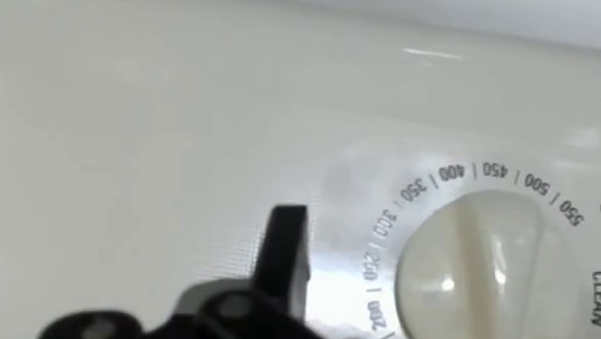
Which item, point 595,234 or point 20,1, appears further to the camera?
point 20,1

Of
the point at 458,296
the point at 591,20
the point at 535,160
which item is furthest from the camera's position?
the point at 591,20

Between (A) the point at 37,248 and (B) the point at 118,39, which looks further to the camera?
(B) the point at 118,39

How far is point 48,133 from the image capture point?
9.01 inches

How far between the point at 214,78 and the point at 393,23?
0.061 m

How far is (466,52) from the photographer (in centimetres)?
23.9

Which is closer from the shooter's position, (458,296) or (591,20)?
(458,296)

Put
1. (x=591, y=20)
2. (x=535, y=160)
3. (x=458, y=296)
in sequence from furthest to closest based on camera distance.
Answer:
(x=591, y=20), (x=535, y=160), (x=458, y=296)

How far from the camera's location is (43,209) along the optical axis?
0.221 m

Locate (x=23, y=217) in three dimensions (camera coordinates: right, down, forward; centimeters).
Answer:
(-7.7, 1.4, 22.1)

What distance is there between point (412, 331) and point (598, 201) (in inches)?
2.78

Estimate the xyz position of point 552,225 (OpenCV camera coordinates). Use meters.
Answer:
(0.075, 0.017, 0.219)

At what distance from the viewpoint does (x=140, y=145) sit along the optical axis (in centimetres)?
22.8

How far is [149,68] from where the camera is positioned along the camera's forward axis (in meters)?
0.236

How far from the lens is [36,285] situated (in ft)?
0.705

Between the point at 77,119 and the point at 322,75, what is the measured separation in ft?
0.243

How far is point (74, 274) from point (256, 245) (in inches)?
1.98

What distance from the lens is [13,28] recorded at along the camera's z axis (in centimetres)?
23.9

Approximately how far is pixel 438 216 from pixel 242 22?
88mm

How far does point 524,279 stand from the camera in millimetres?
204

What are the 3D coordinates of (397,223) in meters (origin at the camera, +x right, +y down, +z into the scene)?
(0.029, 0.016, 0.220)

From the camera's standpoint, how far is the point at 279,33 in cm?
24.1

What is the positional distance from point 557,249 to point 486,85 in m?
0.056
